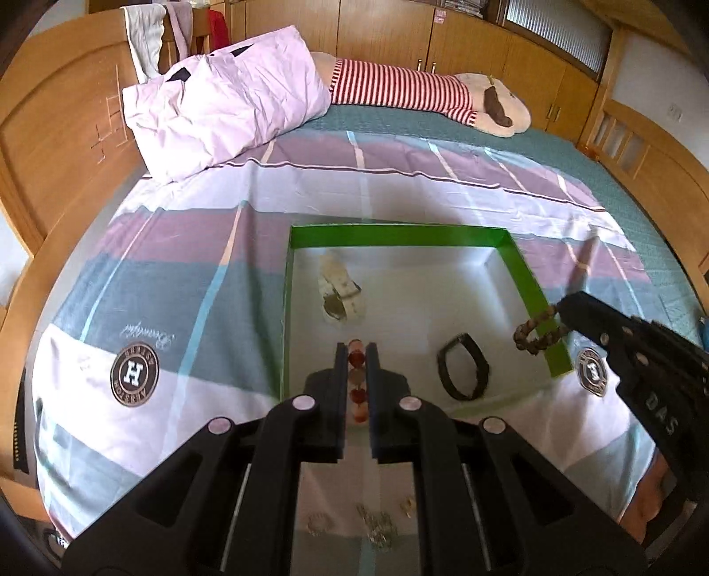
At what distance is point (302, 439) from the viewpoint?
6.8 centimetres

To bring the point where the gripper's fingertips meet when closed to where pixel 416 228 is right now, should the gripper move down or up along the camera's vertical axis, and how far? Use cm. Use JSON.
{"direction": "up", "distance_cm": 9.5}

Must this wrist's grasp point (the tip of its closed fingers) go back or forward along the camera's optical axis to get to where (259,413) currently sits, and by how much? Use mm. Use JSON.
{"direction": "forward", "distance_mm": 96}

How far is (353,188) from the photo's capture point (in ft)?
1.508

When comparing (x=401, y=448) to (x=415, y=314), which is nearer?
(x=401, y=448)

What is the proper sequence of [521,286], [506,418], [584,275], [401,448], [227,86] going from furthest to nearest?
[227,86] > [584,275] > [521,286] > [506,418] > [401,448]

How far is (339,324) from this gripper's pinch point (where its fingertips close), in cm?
15.9

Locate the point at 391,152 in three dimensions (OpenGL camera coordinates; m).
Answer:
(0.084, 0.291, -0.563)

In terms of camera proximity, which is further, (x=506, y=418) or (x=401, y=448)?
(x=506, y=418)

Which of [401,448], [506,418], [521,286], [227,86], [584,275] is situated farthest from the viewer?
[227,86]

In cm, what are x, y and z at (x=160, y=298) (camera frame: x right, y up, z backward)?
(-25.4, -2.3, -29.0)

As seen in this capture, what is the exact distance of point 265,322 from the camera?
0.943 feet

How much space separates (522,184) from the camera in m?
0.556

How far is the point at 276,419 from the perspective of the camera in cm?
7.0

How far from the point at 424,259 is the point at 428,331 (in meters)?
0.096

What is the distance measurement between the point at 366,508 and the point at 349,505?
0.049 feet

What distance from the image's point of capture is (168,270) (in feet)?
1.047

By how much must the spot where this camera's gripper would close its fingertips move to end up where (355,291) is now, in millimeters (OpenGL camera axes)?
(1, 25, -125)

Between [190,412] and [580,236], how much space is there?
75.6 centimetres

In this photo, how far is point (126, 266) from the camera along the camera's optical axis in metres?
0.313

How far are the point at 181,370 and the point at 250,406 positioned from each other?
9.1 centimetres

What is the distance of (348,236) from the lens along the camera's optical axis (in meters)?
0.301

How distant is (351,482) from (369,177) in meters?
0.477

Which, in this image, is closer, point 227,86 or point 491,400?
point 491,400

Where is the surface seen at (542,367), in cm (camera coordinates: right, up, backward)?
(21.3, -9.7, -24.3)

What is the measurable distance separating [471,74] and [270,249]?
41.84 inches

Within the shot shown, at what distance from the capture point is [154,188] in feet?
1.414
